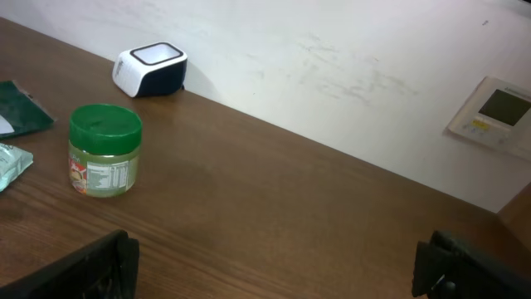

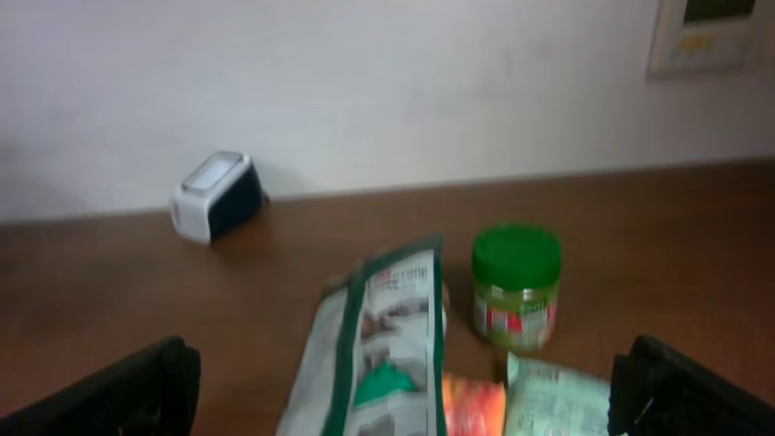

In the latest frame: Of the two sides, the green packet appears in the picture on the right.
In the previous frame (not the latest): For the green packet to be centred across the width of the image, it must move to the right.
